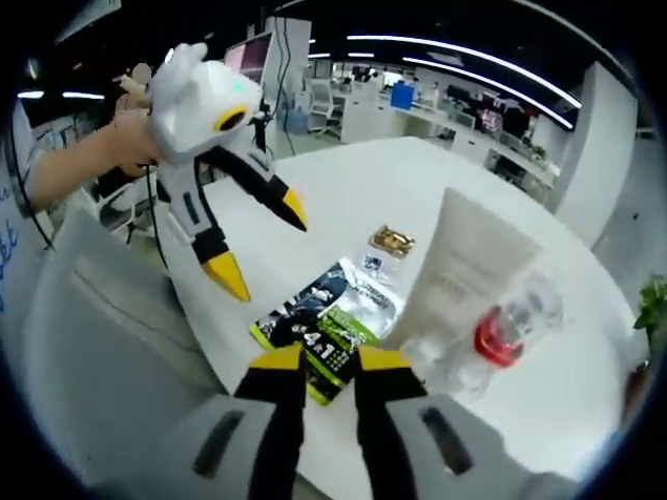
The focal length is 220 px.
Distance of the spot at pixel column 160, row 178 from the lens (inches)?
5.0
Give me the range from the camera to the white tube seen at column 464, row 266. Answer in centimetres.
10.1
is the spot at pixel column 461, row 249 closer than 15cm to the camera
yes
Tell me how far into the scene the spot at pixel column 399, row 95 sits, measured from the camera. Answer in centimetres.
221.2
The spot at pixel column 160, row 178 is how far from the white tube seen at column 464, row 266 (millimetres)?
214
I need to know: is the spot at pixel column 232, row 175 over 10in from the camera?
no
